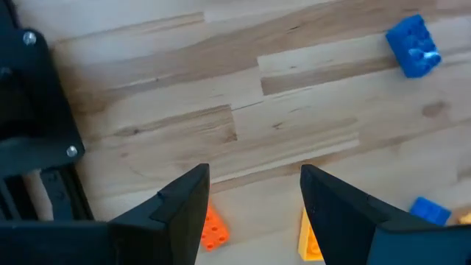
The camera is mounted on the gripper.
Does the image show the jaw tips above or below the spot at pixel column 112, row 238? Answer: above
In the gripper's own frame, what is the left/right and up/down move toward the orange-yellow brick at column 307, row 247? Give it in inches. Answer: 3.1 right, 7.1 down
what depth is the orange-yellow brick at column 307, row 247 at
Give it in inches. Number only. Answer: 11.7
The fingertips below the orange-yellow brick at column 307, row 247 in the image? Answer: no
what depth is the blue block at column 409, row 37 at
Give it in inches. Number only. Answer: 10.3
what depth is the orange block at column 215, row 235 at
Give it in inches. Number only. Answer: 10.9
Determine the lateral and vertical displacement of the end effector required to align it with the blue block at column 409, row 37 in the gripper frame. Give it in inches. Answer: 7.1 right, 2.6 up
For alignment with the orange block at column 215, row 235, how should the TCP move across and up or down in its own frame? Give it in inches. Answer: 1.4 left, 5.9 down
